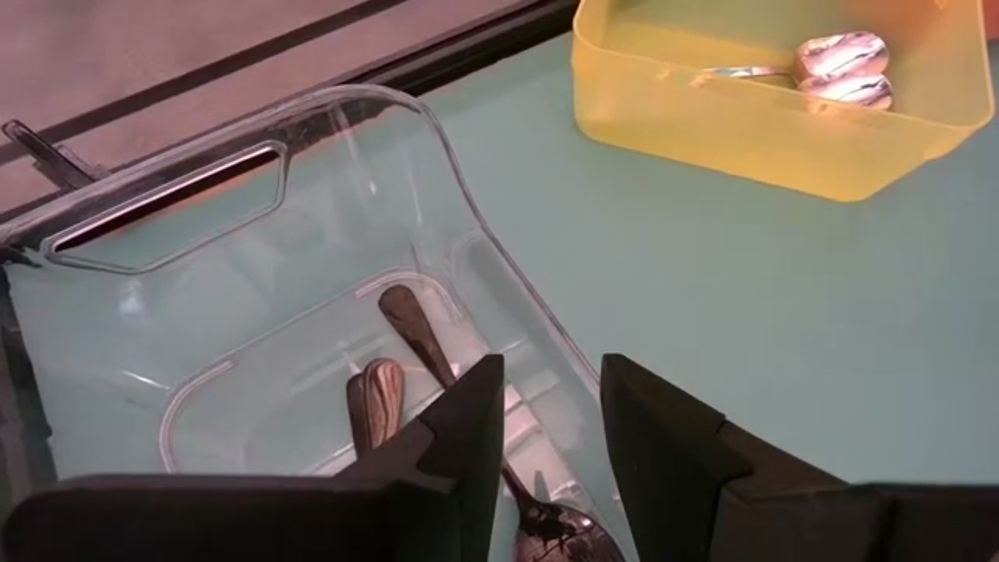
Relative to the jaws, the side-to-side position of the translucent yellow plastic bin at (743, 127) is 10.7 centimeters to the right.
Projected onto the approach axis, the distance from the fingertips to the translucent yellow plastic bin at (743, 127) comes to 16.3 centimeters.
To face the translucent yellow plastic bin at (743, 127) head-on, the arm should shift in its camera frame up.
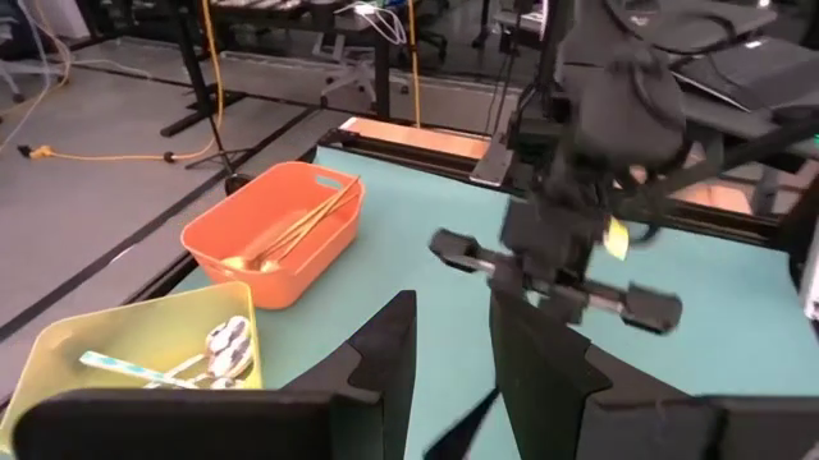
Relative to the jaws, the side-to-side position of the yellow bin at (149, 332) is 28.4 centimeters to the left.
Projected onto the approach axis, the distance from the fingertips to the yellow bin at (149, 332) comes to 26.6 centimeters.
To face the yellow bin at (149, 332) head-on, the arm should shift in its camera frame down.
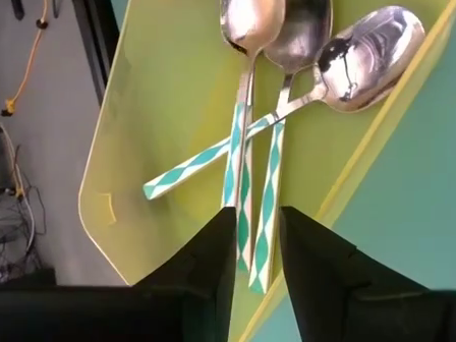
Relative to the jaws, the side-to-side position of the yellow bin at (165, 118) is 4.8 centimeters to the left.
Projected onto the approach axis, the distance from the fingertips to the yellow bin at (165, 118) comes to 10.6 centimeters.
To face the yellow bin at (165, 118) head-on, the arm should shift in its camera frame up.
